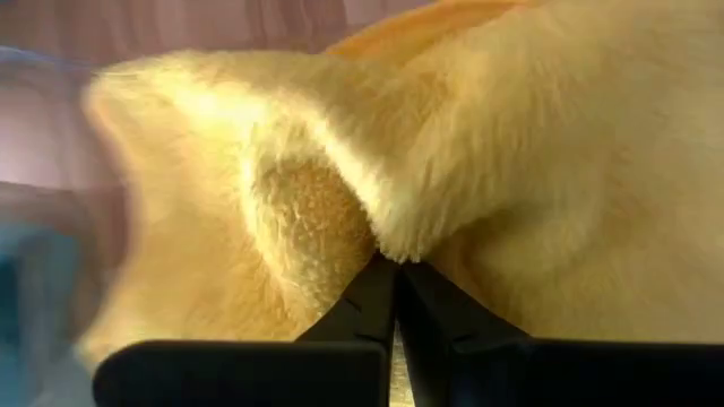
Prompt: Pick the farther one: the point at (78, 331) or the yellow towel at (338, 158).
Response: point at (78, 331)

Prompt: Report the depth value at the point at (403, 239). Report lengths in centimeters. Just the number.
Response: 10.3

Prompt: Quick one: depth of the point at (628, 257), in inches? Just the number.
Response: 5.0

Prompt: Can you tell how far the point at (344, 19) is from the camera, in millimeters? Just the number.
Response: 194

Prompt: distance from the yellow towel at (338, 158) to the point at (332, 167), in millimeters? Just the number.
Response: 5

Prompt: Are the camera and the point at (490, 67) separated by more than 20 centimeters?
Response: No.

